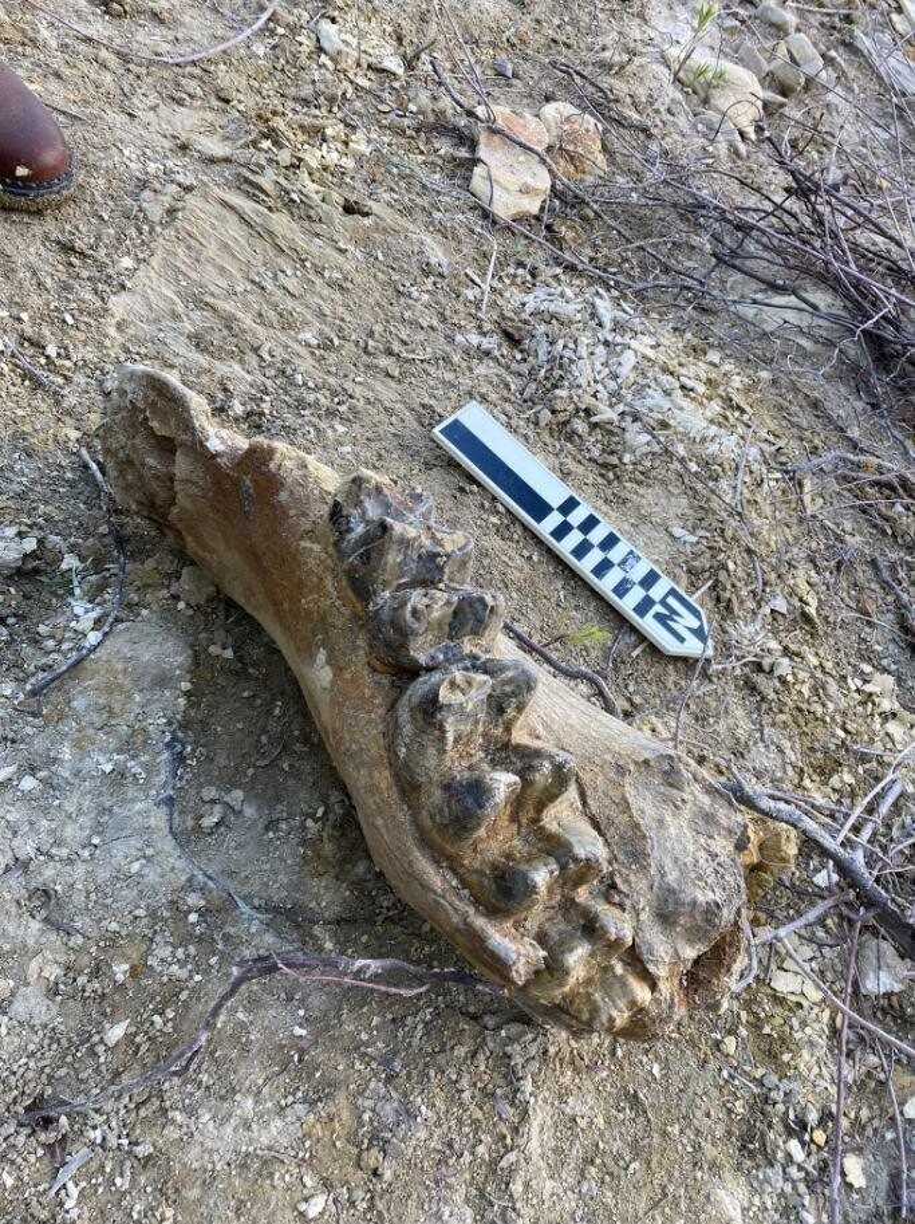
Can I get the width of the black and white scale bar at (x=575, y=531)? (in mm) 36 mm
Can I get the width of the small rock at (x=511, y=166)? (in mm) 59 mm
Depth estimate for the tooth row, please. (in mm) 612 mm
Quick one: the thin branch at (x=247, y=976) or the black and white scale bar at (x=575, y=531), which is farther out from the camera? The black and white scale bar
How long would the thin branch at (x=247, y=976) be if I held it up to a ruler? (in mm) 250 mm
